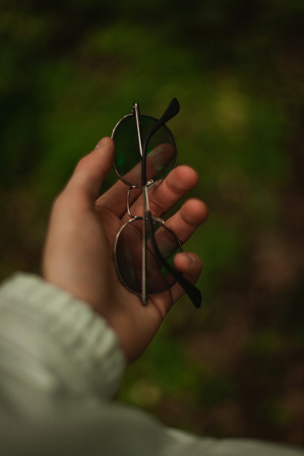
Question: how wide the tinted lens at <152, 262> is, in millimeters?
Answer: Close to 50 mm.

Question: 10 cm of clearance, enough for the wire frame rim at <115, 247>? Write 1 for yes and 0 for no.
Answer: 1

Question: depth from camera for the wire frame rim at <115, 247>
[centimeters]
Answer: It's 32.2 cm away.

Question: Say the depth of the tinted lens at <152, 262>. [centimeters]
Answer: Around 33.5 cm.

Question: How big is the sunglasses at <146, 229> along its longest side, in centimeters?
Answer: Approximately 13.4 cm.

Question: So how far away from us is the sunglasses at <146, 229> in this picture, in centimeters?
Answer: Looks like 34.3 cm.

